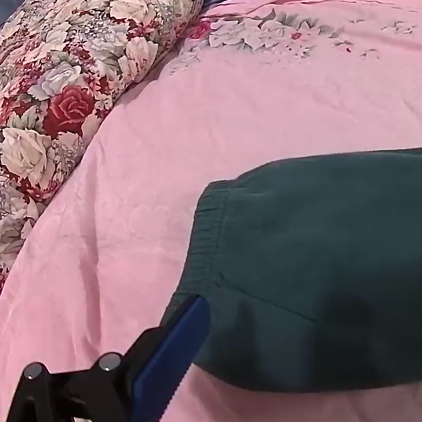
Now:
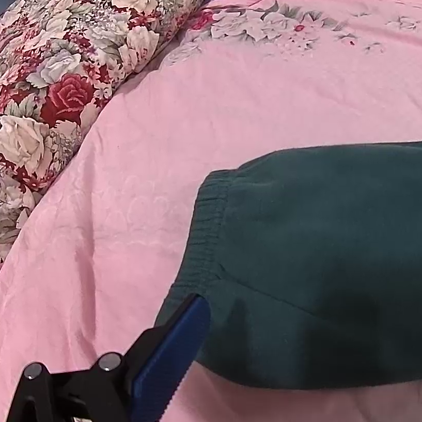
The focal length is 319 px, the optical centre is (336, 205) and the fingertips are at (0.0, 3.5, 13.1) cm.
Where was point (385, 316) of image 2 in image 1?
[379, 320]
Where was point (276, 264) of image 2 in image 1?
[272, 271]
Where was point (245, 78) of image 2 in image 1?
[244, 87]
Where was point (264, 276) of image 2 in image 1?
[260, 282]
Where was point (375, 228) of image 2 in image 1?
[369, 233]
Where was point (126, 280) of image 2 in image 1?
[129, 287]
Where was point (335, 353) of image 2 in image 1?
[330, 356]
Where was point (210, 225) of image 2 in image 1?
[210, 235]
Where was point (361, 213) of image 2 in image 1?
[355, 219]
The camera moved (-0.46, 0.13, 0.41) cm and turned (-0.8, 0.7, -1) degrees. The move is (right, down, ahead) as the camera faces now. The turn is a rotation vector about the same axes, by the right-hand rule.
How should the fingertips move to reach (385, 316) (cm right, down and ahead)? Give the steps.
In image 1: (379, 320)
Lens distortion: small
Corrected for the turn = (379, 320) rotated by (0.8, -0.7, 1) degrees = (373, 316)
Disparity in x = 373 - 385 = -12 px
Pixels from centre = 373 - 336 = 37 px
Depth = (focal length · move right - pixels from centre · move ahead) / disparity = (319 · (-0.46) - 37 · 0.41) / (-12) = (-146.74 - 15.17) / (-12) = -161.91 / (-12) = 13.5 cm
Right of the camera ≈ 2.2 cm
Down from the camera ≈ 4.9 cm
Offset = (right, down, depth) - fingertips = (2.2, 4.9, 13.5) - (0.0, 3.5, 13.1) = (2.2, 1.4, 0.4) cm
Between the fingers? maybe
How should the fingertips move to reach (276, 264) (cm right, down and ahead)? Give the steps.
In image 1: (272, 271)
Lens distortion: small
Corrected for the turn = (272, 271) rotated by (0.8, -0.7, 1) degrees = (267, 265)
Disparity in x = 267 - 276 = -9 px, too small to triangulate
Depth ≈ 15.0 cm
Right of the camera = (x - centre x) · depth / focal length = (276 - 336) · 15.0 / 319 = -2.8 cm
Down from the camera = (y - centre y) · depth / focal length = (264 - 205) · 15.0 / 319 = 2.8 cm
Offset = (right, down, depth) - fingertips = (-2.8, 2.8, 15.0) - (0.0, 3.5, 13.1) = (-2.8, -0.7, 1.9) cm
Between the fingers? no
